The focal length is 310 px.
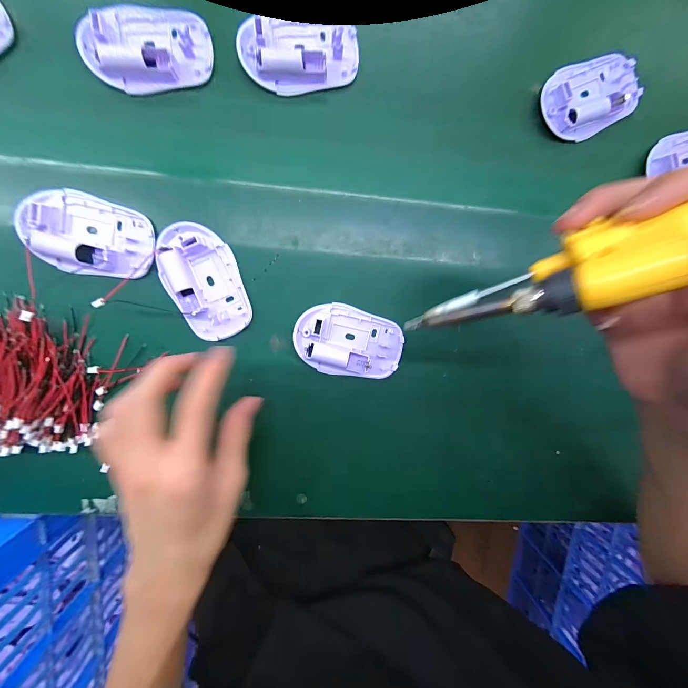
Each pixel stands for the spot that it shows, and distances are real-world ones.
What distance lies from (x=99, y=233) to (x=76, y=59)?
133 mm

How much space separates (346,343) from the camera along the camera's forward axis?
0.925 ft

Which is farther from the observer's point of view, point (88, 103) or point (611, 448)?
point (611, 448)

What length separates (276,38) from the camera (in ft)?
0.83

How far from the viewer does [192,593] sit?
210 millimetres

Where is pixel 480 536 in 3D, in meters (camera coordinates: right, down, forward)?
(0.380, 0.535, 0.860)

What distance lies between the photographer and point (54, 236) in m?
0.24

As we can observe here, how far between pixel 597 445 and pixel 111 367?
0.46 metres

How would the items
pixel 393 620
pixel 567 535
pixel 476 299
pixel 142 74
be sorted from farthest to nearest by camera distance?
pixel 567 535, pixel 393 620, pixel 142 74, pixel 476 299

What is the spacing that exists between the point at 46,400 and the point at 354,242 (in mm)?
290

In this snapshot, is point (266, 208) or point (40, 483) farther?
point (40, 483)

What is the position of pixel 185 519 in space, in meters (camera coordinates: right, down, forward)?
(-0.102, 0.112, 0.198)

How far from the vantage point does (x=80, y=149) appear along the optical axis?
0.28m

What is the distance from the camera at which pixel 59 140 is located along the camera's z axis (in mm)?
278

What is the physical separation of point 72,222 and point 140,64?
134 mm

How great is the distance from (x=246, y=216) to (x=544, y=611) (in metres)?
0.82

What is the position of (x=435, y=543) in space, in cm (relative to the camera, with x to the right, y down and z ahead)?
(11.2, 24.3, 37.8)

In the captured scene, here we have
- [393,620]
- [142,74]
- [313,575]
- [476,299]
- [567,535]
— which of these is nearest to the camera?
[476,299]

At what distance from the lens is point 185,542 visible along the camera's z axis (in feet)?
0.66

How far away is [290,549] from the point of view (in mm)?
343

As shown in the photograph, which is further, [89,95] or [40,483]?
[40,483]

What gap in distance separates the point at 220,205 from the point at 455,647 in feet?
1.39

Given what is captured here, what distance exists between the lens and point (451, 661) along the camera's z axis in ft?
0.83
